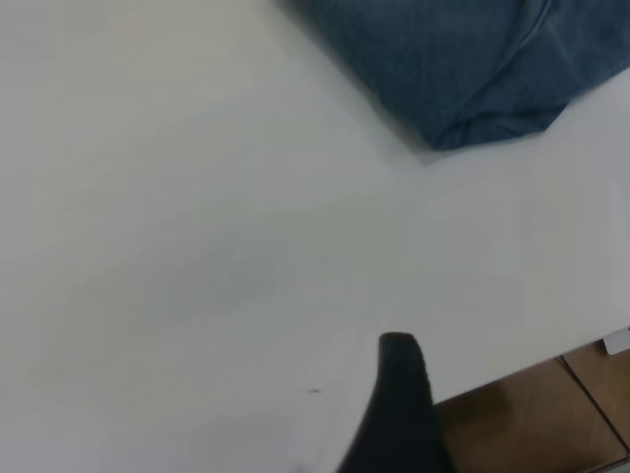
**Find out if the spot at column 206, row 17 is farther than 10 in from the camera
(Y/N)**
Y

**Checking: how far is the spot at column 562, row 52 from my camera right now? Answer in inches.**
18.5 in

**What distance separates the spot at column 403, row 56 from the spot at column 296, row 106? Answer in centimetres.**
8.9 cm

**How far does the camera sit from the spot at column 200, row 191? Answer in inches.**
17.6 in

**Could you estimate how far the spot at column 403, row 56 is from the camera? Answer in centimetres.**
45.9 cm

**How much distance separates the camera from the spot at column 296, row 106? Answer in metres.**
0.475 m

